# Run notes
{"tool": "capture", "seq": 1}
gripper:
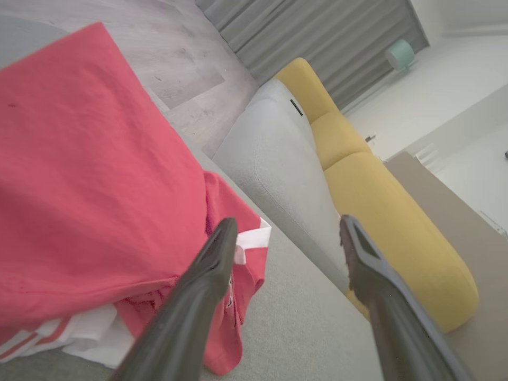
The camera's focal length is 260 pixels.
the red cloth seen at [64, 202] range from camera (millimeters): 142
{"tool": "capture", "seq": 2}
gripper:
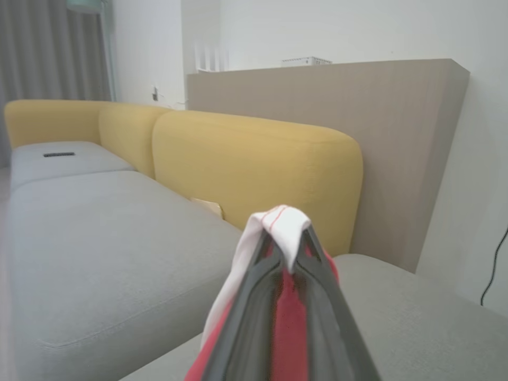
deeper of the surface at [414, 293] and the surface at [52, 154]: surface at [52, 154]
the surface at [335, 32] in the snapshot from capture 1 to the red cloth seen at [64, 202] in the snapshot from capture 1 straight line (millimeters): 3856
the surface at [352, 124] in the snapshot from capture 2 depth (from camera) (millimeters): 867
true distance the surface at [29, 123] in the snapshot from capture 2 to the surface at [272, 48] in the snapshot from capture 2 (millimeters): 2036
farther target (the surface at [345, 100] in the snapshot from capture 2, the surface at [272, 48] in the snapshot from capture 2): surface at [272, 48] in the snapshot from capture 2
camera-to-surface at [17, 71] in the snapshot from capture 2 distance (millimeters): 2729
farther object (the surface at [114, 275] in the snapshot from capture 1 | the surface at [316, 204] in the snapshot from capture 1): surface at [316, 204] in the snapshot from capture 1
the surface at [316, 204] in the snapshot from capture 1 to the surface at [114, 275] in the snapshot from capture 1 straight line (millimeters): 780
